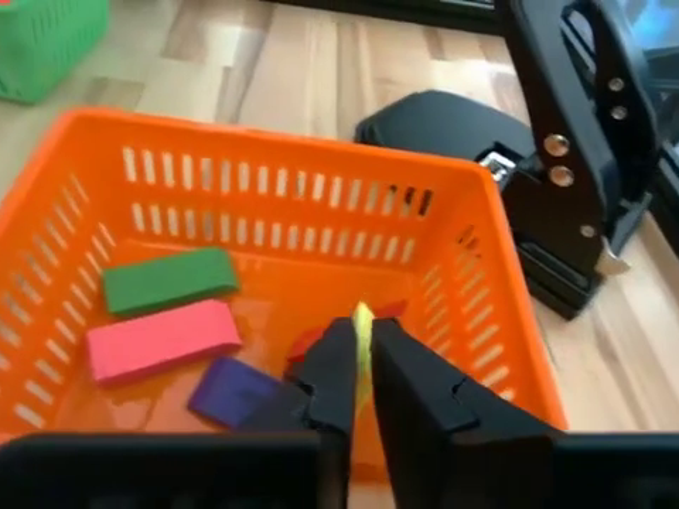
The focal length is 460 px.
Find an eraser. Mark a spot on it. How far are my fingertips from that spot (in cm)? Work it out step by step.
Where the fingertips would meet: pixel (371, 334), depth ≈ 10.9 cm
Eraser: pixel (136, 347), depth ≈ 15.9 cm
Forward = object depth - fingertip depth = 15.9 - 10.9 = 5.0 cm
Right of the fingertips ≈ -7.7 cm
Down from the fingertips ≈ 1.3 cm
Total distance = √(forward² + right² + down²) = √(5.0² + (-7.7)² + 1.3²) = 9.3 cm
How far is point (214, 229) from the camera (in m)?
0.189
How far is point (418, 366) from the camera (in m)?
0.079
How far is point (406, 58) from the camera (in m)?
0.331
